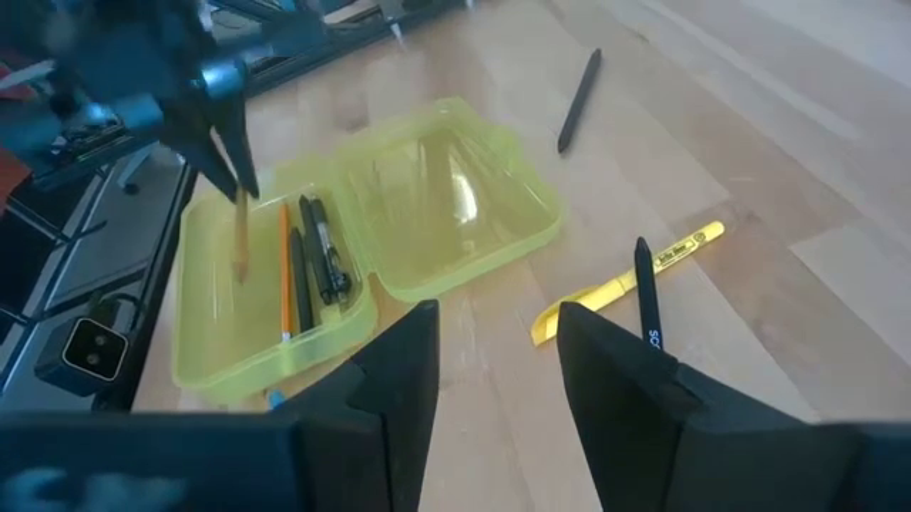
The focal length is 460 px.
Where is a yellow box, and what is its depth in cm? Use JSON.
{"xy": [434, 194], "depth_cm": 40.0}
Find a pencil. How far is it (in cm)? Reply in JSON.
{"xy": [282, 211], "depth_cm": 44.2}
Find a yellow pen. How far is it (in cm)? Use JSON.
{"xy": [595, 296], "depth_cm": 27.7}
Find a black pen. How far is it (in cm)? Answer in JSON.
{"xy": [646, 289], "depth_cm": 26.6}
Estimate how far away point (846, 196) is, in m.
0.274
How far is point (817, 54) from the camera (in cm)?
35.6
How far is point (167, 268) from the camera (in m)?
0.465
